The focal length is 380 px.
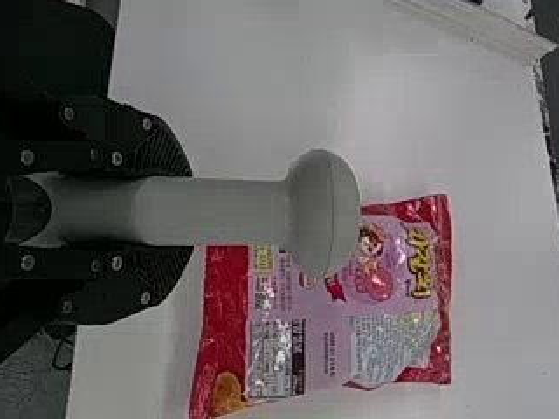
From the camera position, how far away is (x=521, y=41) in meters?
0.54

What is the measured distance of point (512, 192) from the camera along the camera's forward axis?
49.3cm

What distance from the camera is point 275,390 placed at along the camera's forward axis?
0.879 ft

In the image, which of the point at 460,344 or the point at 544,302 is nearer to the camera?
the point at 460,344

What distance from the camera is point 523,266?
0.47m

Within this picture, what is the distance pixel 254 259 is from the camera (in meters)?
0.28

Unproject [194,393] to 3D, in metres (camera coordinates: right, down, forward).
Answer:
(-0.060, 0.133, 0.278)

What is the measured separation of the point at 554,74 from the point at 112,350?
2562 millimetres

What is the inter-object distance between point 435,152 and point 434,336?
0.23 m

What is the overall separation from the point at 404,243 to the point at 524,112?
39.4cm

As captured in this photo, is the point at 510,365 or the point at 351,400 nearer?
the point at 351,400

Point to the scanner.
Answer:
(325, 213)

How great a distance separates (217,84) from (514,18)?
1.760 ft

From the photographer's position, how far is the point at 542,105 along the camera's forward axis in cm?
189.3

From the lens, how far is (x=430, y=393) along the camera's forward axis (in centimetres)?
37.4

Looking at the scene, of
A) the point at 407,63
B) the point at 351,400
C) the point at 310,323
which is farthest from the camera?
the point at 407,63

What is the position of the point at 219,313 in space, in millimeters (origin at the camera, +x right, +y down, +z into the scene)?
(-44, 77, 285)

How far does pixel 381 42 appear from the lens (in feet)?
1.50
